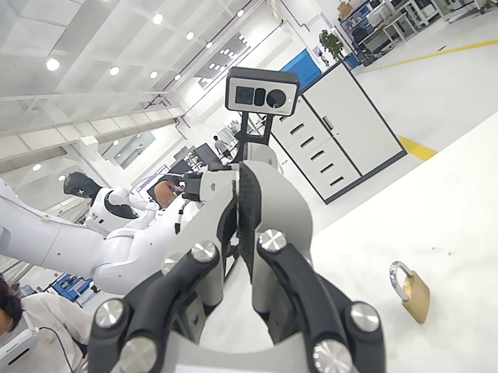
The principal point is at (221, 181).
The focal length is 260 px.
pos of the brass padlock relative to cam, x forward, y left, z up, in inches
[10.6, -7.9, -4.9]
